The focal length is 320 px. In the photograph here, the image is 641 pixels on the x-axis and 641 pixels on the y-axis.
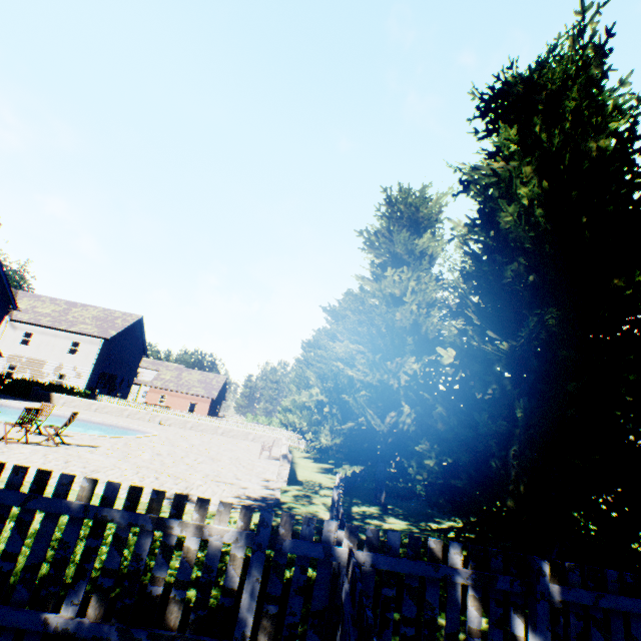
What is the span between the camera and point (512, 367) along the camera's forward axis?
557 cm

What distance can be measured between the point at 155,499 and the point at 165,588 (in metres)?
2.04

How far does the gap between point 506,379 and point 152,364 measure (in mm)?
75619

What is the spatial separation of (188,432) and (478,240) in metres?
23.7

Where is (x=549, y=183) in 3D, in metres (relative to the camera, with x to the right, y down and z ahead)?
(4.29, -2.56, 6.00)

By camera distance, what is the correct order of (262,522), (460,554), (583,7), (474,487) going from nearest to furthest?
1. (262,522)
2. (460,554)
3. (474,487)
4. (583,7)

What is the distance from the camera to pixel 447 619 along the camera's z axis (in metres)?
2.92

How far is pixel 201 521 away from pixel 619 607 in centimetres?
405

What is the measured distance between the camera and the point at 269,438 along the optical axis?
26.1 m

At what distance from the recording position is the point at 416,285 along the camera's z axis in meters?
12.5

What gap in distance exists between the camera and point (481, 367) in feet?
18.1

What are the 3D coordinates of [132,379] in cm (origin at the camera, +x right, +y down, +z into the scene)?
(-2529, 789, 4316)

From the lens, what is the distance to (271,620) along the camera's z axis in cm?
277

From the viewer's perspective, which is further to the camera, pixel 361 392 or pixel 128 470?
pixel 361 392

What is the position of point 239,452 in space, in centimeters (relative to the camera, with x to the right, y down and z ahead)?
(-454, 742, 1805)

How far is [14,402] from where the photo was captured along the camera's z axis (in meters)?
21.4

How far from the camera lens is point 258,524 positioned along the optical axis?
9.48ft

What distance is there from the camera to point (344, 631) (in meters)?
2.45

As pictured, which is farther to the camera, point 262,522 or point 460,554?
point 460,554

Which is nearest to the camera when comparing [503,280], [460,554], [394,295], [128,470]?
[460,554]

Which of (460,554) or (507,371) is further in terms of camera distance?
(507,371)

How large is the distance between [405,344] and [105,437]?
540 inches

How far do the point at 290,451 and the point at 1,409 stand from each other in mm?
19154
